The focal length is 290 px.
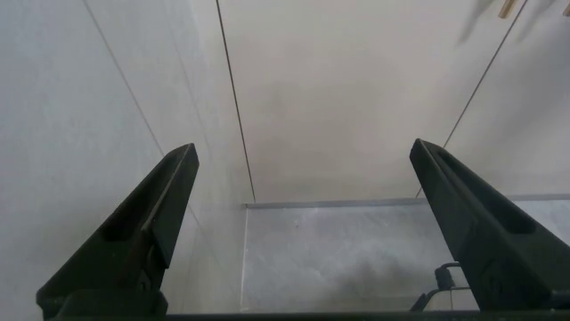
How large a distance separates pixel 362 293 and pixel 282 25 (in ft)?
1.99

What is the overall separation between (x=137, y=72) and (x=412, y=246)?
29.19 inches

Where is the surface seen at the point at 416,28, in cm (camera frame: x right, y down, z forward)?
(16.2, -16.8, 35.4)

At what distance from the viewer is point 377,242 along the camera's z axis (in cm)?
76.0

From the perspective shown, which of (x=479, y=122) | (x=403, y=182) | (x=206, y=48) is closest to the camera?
(x=206, y=48)

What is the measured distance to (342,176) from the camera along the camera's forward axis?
599 millimetres

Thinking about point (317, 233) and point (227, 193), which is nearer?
point (227, 193)

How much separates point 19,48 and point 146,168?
0.14 m

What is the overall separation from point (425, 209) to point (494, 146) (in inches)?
11.96

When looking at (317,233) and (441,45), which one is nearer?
(441,45)

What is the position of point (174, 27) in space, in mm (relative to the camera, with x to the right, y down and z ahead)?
(-121, -151, 318)

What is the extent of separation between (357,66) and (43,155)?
354mm

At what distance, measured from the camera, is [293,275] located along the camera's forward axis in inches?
27.72

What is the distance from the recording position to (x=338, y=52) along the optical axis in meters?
0.37

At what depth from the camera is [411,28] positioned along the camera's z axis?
355 millimetres

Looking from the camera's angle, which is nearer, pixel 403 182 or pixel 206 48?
pixel 206 48

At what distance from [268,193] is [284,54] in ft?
1.08

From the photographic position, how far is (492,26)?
14.07 inches

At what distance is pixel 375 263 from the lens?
0.72 metres

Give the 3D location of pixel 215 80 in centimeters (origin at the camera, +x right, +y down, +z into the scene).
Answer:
(-9.4, -11.5, 39.9)

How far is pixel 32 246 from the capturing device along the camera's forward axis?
6.01 inches

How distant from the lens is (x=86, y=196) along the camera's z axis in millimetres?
191

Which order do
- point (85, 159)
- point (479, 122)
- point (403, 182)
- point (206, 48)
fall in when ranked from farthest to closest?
point (403, 182)
point (479, 122)
point (206, 48)
point (85, 159)
